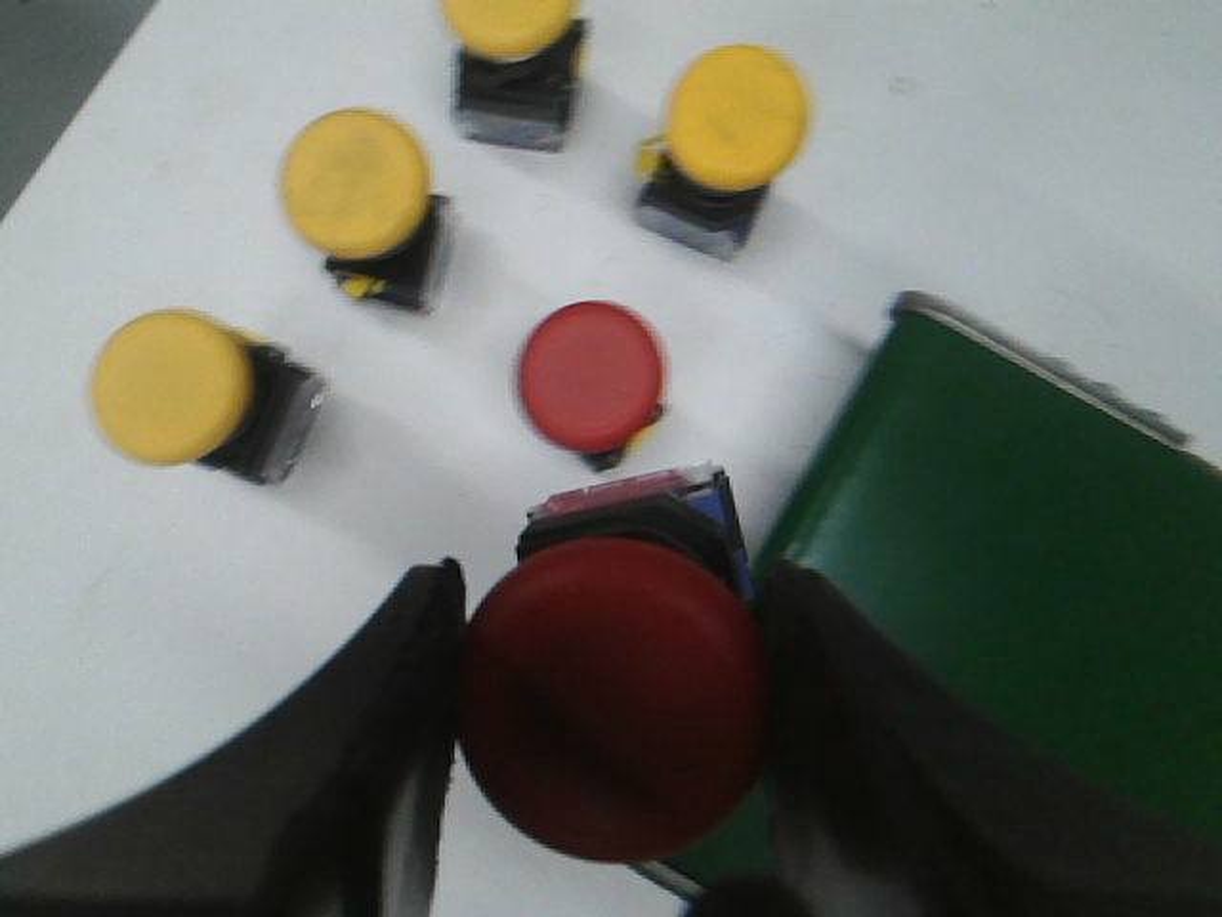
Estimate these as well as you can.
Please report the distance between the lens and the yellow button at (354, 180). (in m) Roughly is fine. The yellow button at (354, 180) sits about 0.24 meters away.
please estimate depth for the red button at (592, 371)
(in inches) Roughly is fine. The camera is 9 inches from the red button at (592, 371).
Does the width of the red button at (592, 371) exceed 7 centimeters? no
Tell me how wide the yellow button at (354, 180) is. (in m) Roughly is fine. Something like 0.04 meters.
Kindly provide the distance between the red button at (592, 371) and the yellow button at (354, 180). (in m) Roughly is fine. Roughly 0.08 meters.
